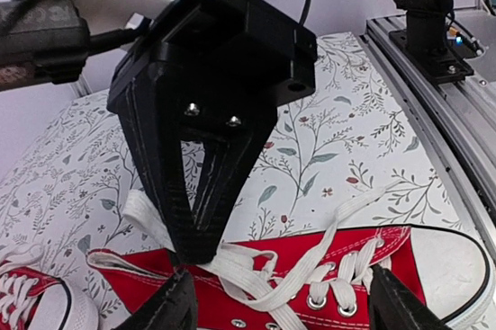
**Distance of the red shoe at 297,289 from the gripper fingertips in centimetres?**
6.0 centimetres away.

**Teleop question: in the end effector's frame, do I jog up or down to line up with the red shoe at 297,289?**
The gripper should go down.

